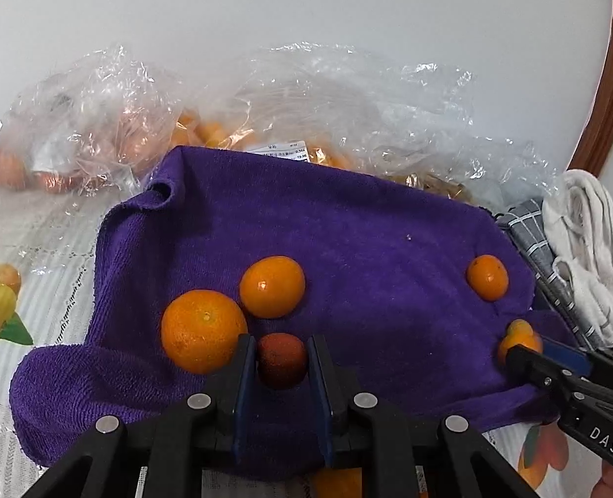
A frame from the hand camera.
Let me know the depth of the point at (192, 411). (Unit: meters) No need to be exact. roughly 0.07 meters
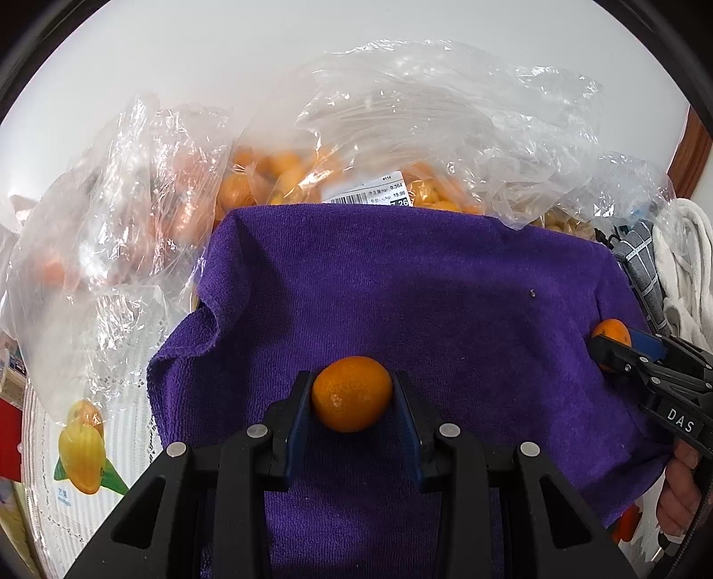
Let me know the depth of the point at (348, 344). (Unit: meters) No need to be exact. roughly 0.14 meters
